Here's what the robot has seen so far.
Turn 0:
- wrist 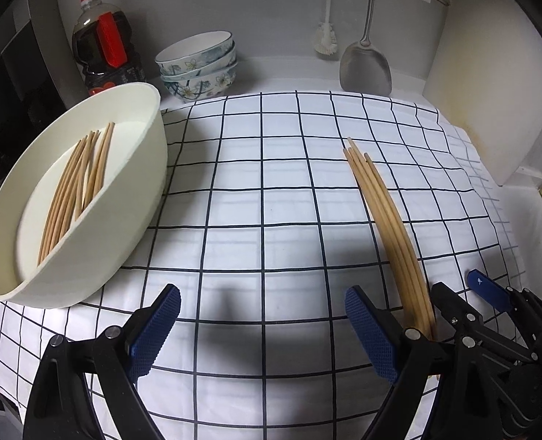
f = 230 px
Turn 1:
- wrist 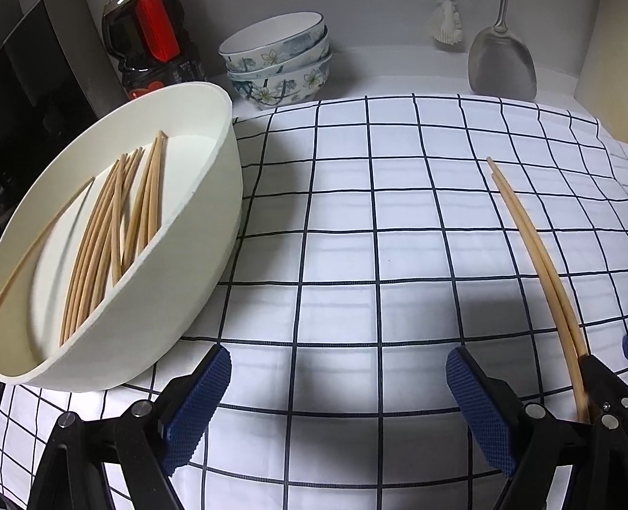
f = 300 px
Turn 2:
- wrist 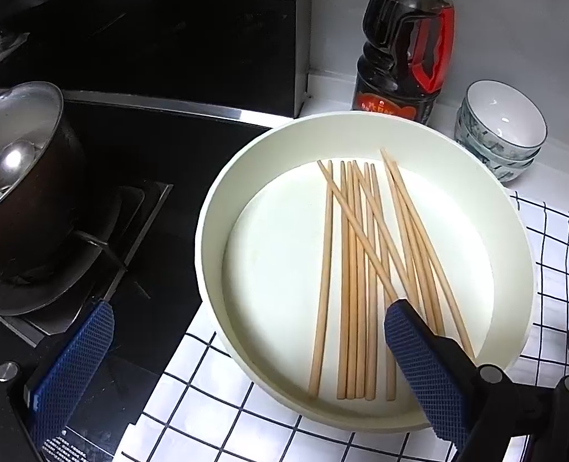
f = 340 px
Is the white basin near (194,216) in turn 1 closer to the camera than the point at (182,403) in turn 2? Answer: Yes.
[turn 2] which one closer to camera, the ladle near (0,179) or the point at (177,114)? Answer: The ladle near (0,179).
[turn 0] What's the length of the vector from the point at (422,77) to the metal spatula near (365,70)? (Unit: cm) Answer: Around 22.1 cm.
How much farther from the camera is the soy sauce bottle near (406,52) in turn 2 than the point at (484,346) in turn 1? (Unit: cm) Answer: 15.2 cm.
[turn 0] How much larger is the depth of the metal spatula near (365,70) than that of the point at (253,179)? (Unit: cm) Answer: Around 4.8 cm.
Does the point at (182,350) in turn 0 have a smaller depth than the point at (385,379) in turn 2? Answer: Yes.
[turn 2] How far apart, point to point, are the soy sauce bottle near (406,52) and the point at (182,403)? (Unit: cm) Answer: Around 37.9 cm.
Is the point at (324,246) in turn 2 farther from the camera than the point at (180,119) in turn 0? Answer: Yes.
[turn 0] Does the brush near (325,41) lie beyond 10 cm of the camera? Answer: Yes.
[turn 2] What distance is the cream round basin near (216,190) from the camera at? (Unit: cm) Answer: Around 26.8 cm.
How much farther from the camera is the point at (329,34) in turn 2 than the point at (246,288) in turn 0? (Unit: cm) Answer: 23.6 cm.
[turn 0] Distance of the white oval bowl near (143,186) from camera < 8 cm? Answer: No.
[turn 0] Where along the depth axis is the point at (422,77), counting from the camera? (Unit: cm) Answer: Around 33.0 cm.
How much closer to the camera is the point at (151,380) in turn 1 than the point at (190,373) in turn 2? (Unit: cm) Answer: 9.1 cm.
